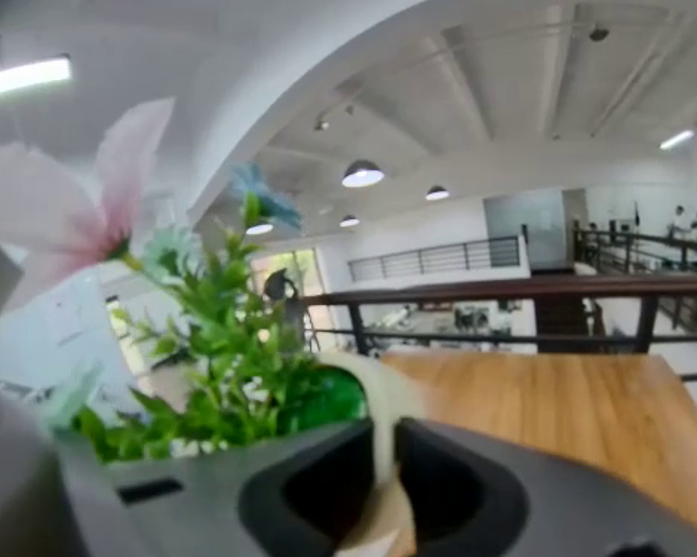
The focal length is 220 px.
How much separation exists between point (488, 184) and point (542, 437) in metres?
6.357

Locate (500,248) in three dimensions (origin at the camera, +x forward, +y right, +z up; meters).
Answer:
(5.186, 4.019, 0.939)

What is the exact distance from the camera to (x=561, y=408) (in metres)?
0.315

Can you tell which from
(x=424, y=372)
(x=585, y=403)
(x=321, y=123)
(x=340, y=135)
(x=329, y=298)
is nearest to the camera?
(x=585, y=403)

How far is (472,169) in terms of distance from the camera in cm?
510.4

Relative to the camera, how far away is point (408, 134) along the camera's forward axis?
14.286 ft

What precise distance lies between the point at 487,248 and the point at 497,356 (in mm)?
5942

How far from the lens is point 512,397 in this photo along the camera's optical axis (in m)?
0.415

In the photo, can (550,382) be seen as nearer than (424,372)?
Yes

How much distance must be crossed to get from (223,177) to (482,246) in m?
5.997

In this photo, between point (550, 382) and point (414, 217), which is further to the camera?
point (414, 217)

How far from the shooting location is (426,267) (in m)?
6.583

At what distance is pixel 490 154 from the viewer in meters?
4.702

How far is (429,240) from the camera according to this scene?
6397mm

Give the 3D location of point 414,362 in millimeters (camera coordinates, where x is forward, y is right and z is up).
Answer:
(727, 230, -295)

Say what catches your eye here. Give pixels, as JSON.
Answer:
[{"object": "greenery", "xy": [227, 369]}]

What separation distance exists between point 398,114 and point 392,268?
14.757 ft

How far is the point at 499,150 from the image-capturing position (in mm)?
4522
